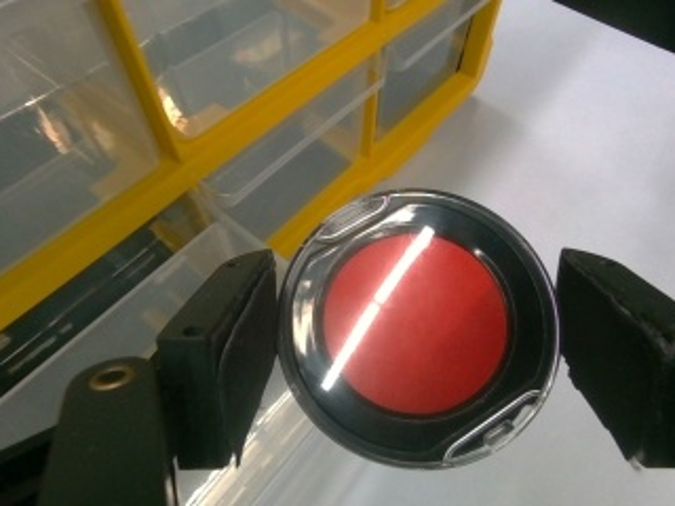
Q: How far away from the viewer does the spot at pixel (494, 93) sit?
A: 14.7 in from the camera.
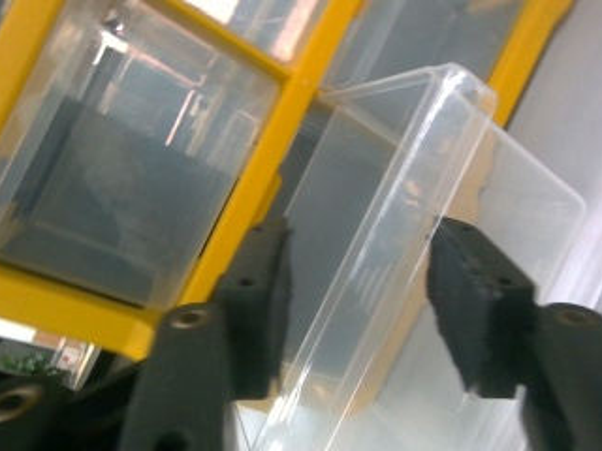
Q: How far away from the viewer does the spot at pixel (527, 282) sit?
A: 2.8 in from the camera.
